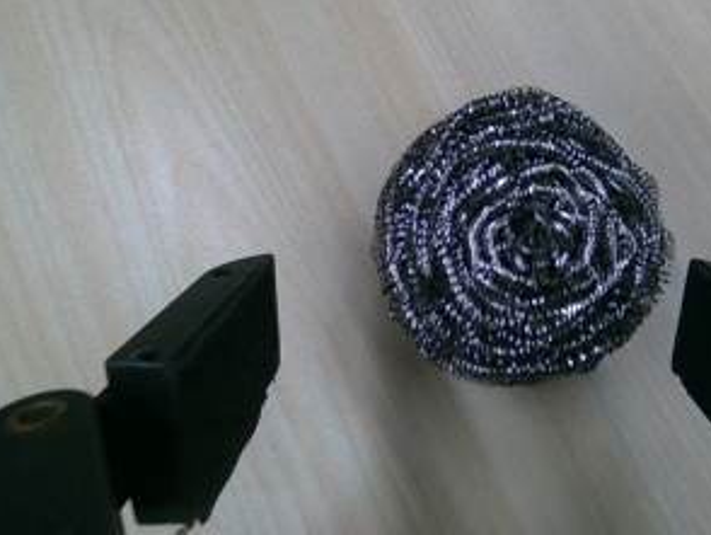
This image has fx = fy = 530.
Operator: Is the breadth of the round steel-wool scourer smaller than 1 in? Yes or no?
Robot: No.
